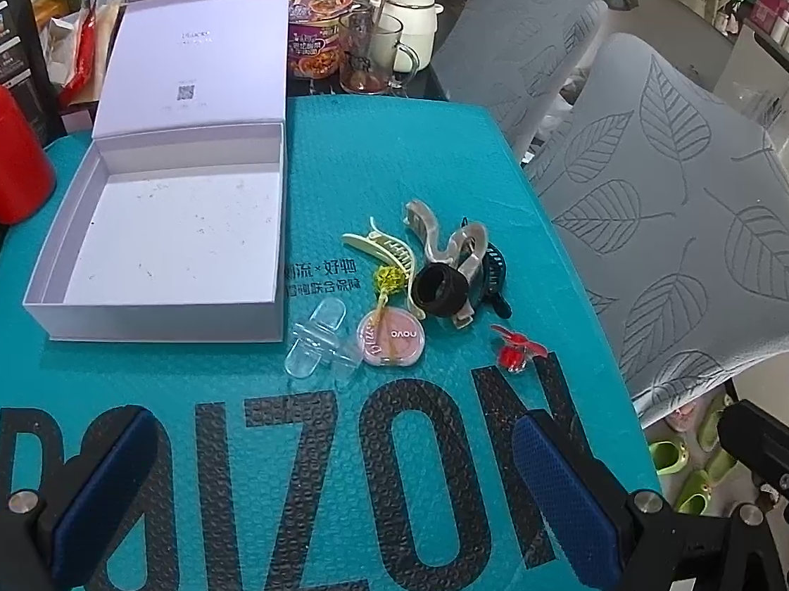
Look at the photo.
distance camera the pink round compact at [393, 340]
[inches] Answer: 13.4
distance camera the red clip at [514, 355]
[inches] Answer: 12.9
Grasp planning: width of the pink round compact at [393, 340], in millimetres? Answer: 54
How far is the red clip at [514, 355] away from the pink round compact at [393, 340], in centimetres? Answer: 10.2
